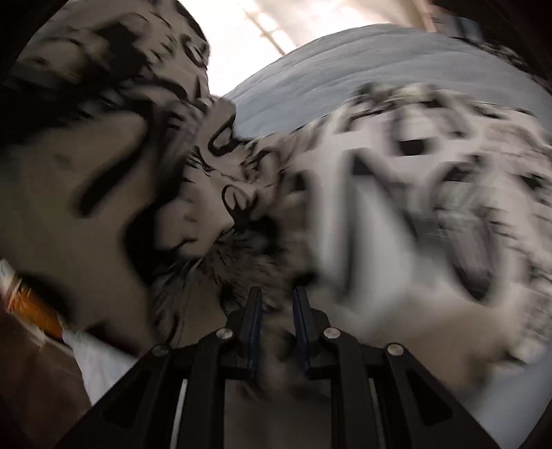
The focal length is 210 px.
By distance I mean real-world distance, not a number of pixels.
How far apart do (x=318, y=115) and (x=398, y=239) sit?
223mm

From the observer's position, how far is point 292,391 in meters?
0.105

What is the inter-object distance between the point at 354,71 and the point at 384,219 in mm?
356

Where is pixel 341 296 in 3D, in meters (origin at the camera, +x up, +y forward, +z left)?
(-0.035, 0.124, -0.040)

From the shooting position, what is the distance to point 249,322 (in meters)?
0.080

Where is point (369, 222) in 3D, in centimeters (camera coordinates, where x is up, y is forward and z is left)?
(1.1, 13.4, -6.2)

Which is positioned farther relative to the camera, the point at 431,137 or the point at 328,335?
the point at 431,137

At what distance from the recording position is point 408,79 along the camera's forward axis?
7.78 inches

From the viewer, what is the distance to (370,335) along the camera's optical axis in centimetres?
10.3

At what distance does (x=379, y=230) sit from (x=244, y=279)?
11.1 cm

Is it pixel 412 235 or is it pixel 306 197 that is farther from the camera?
pixel 306 197

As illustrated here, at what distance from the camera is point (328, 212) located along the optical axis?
0.508 ft

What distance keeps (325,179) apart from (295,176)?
0.030 meters

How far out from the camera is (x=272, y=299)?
5.81 inches

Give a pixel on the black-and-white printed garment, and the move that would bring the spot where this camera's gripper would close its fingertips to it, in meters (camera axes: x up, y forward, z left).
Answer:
[431,193], offset (0.068, -0.012, -0.107)

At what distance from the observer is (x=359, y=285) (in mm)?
119

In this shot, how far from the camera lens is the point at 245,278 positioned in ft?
0.565

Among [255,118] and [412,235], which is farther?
[255,118]
